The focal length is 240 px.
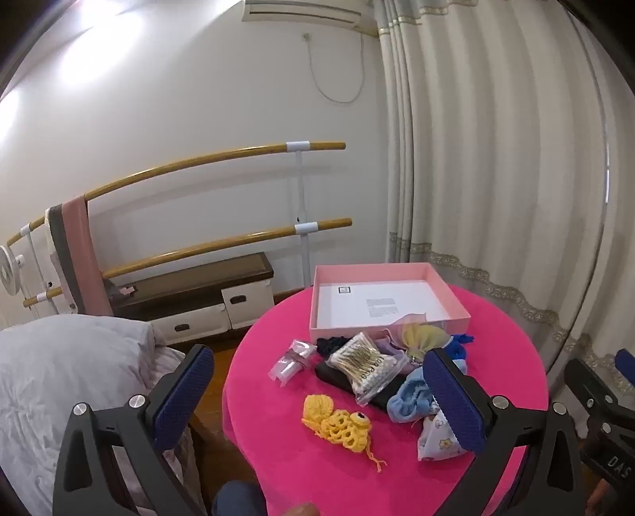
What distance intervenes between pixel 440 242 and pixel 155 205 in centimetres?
185.4

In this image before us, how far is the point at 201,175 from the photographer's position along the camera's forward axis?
1364 millimetres

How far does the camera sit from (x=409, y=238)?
1.650 meters

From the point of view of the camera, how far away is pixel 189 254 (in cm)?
123.6

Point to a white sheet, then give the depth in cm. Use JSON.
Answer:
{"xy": [380, 303], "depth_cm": 55.3}

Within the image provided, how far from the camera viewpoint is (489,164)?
962 mm

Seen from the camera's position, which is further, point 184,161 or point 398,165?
point 398,165

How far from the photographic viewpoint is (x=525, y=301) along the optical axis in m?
0.895

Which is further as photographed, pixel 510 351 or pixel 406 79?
pixel 406 79

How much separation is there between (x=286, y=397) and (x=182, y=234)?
1490mm

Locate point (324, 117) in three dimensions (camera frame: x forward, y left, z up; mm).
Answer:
(1485, -42, 1126)

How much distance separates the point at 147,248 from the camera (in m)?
1.401

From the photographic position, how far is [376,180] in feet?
6.147

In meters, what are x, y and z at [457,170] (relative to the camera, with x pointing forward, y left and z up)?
(1.182, -0.809, 0.619)

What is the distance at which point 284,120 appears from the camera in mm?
1402

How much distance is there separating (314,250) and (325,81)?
1319 mm

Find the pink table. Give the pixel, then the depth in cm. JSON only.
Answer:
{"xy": [317, 468], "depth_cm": 24.8}

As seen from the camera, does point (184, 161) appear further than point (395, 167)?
No

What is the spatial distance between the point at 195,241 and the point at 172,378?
1.666 metres
